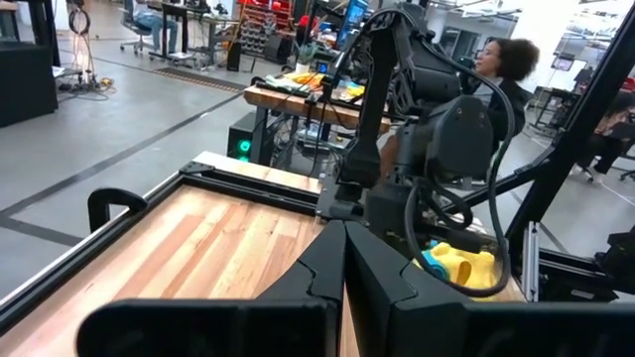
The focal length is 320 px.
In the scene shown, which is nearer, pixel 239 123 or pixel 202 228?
pixel 202 228

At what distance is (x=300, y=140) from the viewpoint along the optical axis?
291.2 cm

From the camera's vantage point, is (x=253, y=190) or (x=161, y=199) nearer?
(x=161, y=199)

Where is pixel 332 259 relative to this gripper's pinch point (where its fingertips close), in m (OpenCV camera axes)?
(-0.007, -0.001, -0.035)

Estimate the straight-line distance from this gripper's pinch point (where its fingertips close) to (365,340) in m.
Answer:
0.038

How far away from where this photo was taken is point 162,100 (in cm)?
408.1

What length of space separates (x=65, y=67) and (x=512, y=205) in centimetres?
479.8

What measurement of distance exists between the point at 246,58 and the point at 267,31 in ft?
2.373

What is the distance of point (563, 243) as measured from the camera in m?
2.628

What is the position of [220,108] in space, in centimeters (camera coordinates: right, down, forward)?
(-132.1, -97.4, 429.5)

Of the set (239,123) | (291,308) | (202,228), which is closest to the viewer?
(291,308)

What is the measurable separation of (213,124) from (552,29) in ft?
15.216

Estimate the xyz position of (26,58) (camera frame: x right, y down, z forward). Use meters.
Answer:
(-2.552, -1.074, 2.771)

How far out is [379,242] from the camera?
0.282ft

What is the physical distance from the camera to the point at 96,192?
0.562 metres

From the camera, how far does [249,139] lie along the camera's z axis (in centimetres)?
215.0

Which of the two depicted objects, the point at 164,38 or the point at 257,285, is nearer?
the point at 257,285

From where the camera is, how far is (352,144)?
0.653 metres

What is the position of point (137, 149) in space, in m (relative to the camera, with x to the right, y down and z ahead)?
(-1.606, -0.283, 2.817)

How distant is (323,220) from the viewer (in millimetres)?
705

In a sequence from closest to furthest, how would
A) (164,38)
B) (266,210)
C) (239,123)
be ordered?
(266,210), (239,123), (164,38)

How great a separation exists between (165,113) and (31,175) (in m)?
1.724

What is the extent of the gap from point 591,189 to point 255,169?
4758mm

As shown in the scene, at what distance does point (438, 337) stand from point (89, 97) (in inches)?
181.71

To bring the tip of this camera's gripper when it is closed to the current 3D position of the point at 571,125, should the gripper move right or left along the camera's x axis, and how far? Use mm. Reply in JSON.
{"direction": "right", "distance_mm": 437}

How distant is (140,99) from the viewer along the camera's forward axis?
3955mm

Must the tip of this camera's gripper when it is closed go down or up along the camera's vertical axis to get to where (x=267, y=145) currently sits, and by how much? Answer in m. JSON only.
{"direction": "up", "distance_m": 0.265}
